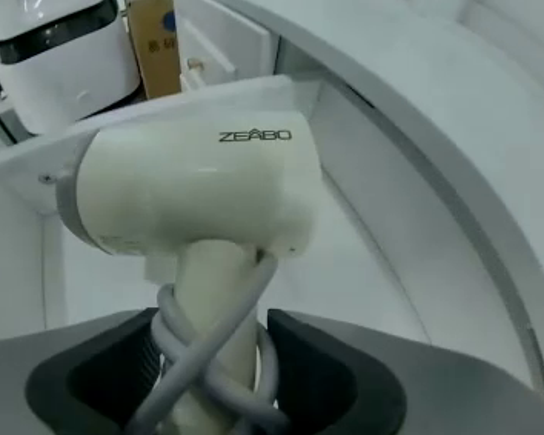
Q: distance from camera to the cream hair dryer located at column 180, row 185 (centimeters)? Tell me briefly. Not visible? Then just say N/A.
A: 8.0 cm or so.
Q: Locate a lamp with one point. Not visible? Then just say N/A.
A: N/A
